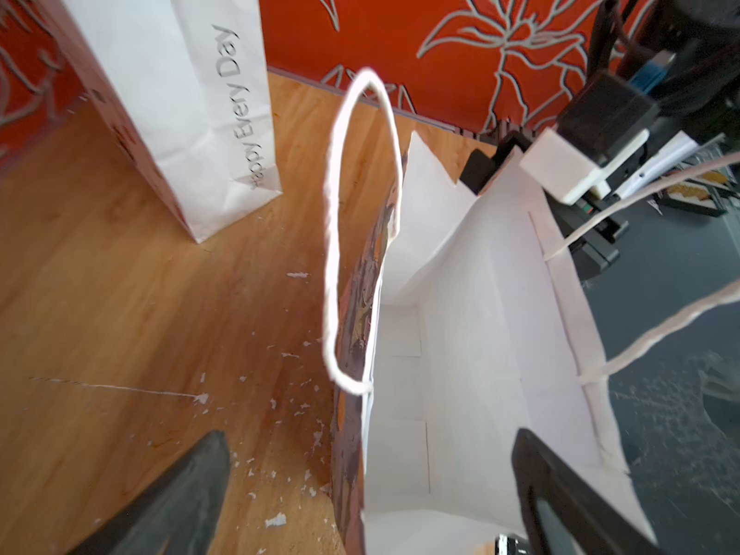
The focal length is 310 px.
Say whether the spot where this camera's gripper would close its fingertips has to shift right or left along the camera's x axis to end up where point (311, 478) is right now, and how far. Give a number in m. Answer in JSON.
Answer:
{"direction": "left", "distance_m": 0.061}

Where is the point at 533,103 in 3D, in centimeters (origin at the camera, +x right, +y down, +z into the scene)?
(33.3, -33.3, 62.8)

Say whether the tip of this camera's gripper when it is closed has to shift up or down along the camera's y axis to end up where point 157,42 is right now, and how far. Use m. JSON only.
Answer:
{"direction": "up", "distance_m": 0.224}

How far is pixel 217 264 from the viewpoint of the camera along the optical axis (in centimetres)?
41.3

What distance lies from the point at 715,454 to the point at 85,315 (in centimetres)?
81.7

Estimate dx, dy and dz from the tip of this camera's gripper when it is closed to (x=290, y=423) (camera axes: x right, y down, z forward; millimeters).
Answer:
(-88, 104, 253)

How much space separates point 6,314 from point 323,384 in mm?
360

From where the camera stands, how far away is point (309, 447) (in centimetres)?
34.4

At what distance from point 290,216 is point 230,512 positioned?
34.0 cm

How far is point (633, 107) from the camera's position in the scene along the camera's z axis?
0.15 meters

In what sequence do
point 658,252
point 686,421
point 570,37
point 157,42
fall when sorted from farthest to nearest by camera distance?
point 658,252 → point 570,37 → point 686,421 → point 157,42

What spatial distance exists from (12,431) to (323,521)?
315 mm

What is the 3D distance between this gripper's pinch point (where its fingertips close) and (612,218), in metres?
0.24

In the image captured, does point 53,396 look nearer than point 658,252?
Yes

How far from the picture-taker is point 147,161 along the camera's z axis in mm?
341

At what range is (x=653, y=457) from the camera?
410 mm

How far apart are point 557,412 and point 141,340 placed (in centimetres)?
40.9

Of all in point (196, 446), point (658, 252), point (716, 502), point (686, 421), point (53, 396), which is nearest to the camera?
point (196, 446)

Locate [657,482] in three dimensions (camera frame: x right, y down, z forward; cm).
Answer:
(36.0, 24.1, 39.9)

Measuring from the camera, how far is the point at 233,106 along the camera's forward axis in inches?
12.82

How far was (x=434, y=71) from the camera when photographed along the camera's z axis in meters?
0.62

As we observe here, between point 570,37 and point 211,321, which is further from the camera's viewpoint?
point 570,37

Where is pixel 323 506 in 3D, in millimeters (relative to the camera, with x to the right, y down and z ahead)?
(-48, 219, 324)

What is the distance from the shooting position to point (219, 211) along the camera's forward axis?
406 mm

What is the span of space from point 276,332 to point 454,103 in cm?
58.1

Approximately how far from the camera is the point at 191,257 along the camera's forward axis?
0.41 m

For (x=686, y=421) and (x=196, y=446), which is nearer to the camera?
(x=196, y=446)
